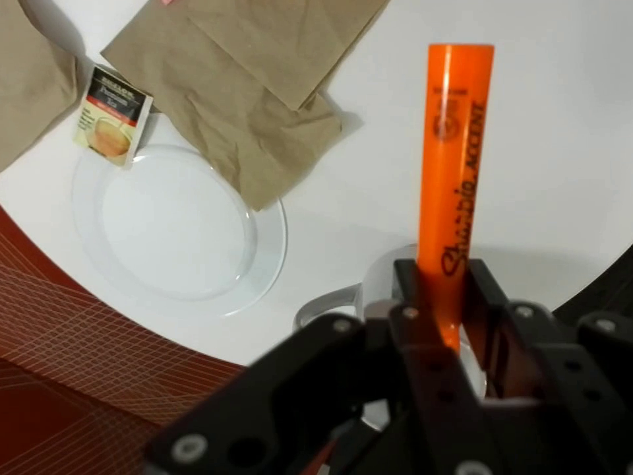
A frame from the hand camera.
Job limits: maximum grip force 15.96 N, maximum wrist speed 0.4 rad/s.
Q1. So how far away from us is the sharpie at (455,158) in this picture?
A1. 0.131 metres

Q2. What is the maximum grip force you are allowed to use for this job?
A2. The maximum grip force for this job is 15.96 N.

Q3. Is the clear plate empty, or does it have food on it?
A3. The clear plate is empty.

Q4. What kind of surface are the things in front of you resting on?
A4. A white tabletop with a curved edge.

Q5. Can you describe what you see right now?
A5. My black gripper is holding an orange Sharpie Accent marker over a white table with a clear plate, a tea packet, brown napkins and a mug with a handle.

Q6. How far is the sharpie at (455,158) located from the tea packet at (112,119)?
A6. 0.317 metres

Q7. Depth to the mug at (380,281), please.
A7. 0.339 metres

